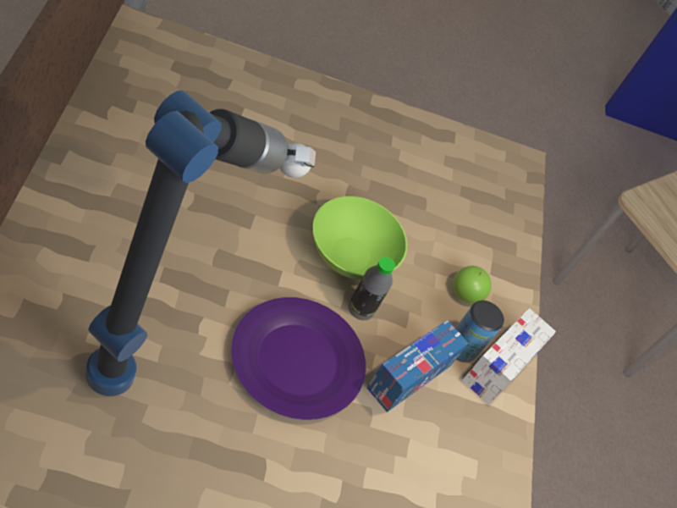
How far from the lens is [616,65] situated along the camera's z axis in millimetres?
3913

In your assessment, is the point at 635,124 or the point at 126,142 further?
the point at 635,124

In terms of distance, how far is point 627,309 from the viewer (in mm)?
3091

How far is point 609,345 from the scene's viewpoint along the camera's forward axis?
2.975 metres

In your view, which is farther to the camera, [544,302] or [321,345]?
[544,302]

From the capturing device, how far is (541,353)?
113.06 inches

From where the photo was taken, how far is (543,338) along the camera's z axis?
166.4 centimetres

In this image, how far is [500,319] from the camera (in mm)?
1630

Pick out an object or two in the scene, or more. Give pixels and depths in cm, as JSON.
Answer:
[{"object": "plate", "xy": [298, 358], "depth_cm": 160.1}]

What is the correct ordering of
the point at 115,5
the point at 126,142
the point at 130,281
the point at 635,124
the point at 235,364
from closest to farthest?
the point at 130,281
the point at 235,364
the point at 126,142
the point at 115,5
the point at 635,124

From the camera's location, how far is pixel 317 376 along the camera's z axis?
1591 millimetres

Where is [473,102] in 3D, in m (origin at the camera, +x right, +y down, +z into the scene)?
(0.524, -0.590, 3.495)

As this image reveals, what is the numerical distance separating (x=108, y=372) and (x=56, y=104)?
22.37 inches

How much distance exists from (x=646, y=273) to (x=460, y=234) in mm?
1578

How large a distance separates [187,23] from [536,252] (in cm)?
187.4

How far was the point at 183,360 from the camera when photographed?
153.8 cm

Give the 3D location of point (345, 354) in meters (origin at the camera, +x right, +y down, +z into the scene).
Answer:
(0.013, 0.181, 1.627)

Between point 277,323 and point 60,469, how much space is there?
0.454 metres
